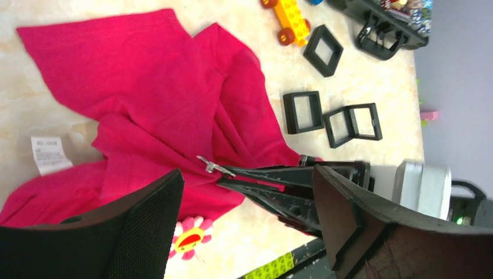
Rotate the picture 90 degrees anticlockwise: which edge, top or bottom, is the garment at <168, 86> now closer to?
Bottom.
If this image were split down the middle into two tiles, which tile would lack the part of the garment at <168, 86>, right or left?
Right.
